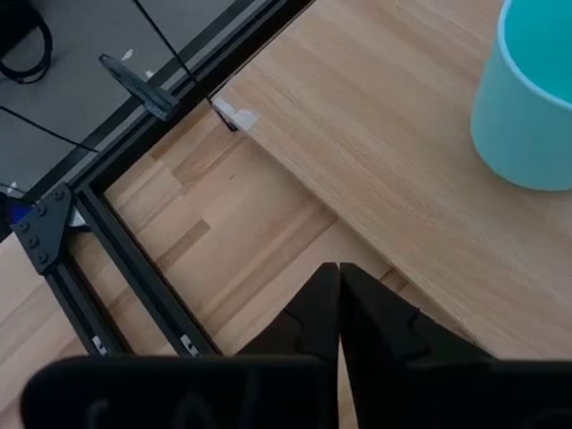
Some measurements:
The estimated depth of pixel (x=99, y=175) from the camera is 35 centimeters.
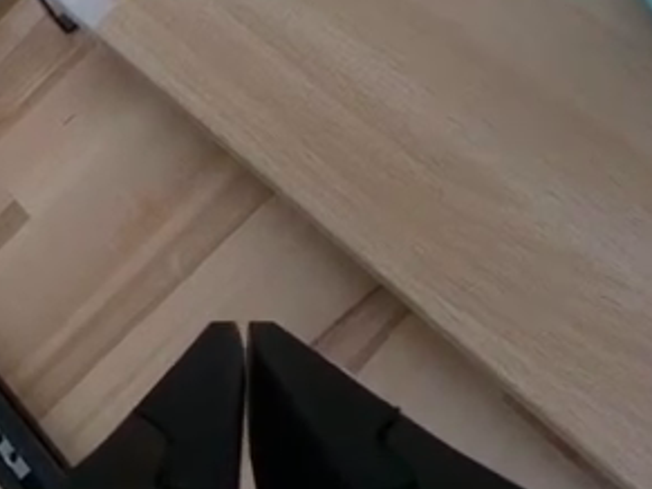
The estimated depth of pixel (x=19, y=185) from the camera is 30 centimeters.
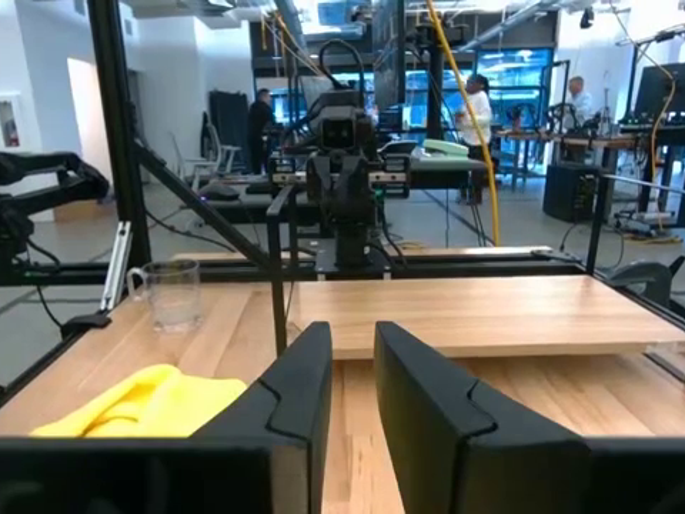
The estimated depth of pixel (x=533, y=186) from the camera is 473 centimeters.
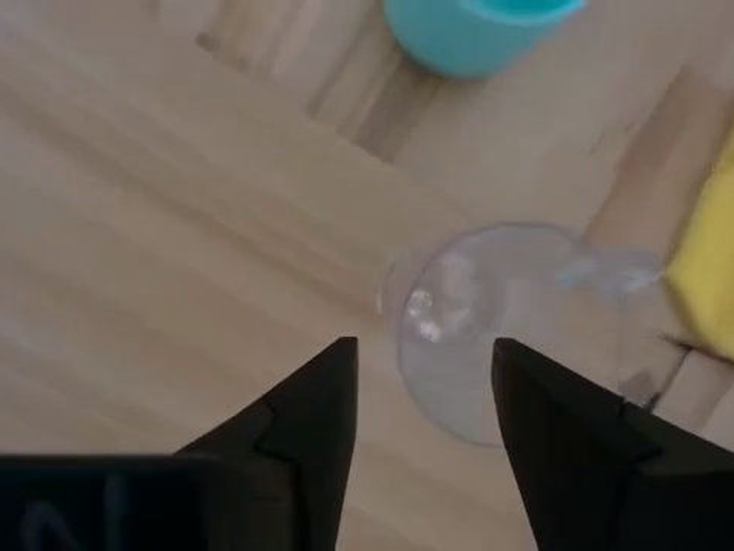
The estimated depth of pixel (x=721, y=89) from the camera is 29 centimeters.
